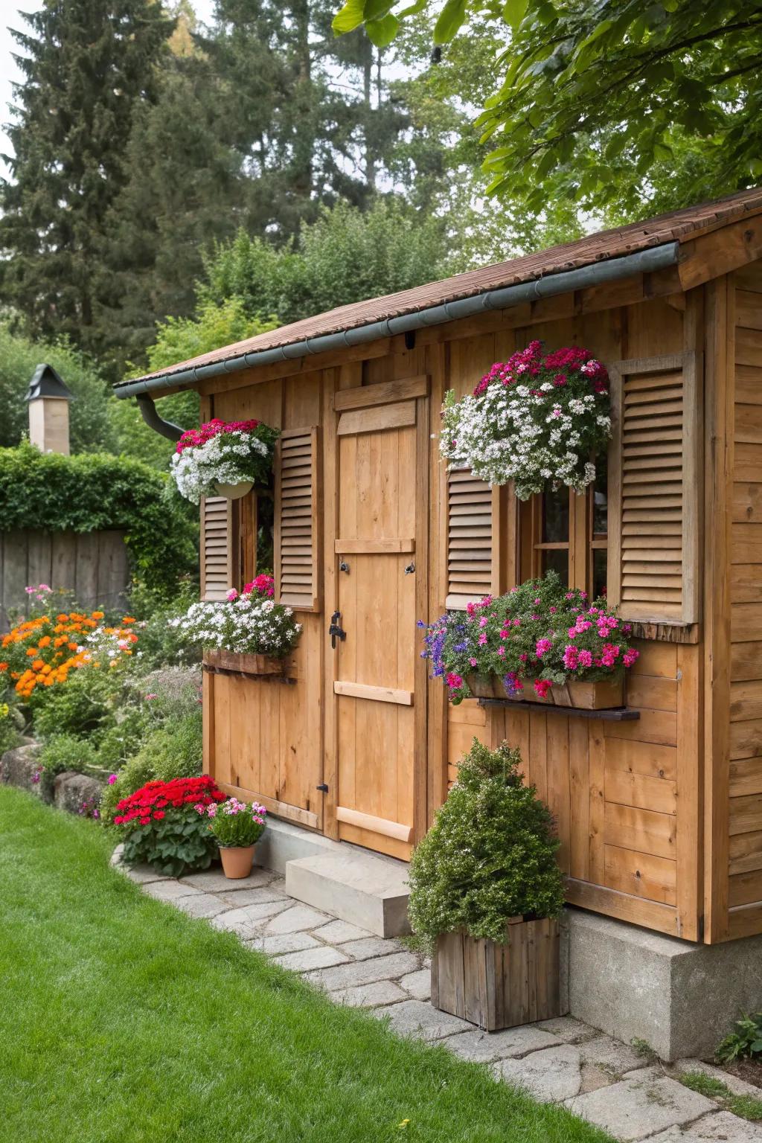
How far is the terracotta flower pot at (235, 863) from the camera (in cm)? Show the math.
Opposite edges: (220, 856), (254, 856)
Physical span ≈ 20.4 cm
Apparent span = 254 − 220 = 34 px
Focal length ≈ 1090 px
Depth = focal length × physical span / apparent span = 1090 × 20.4 / 34 = 654.0 cm
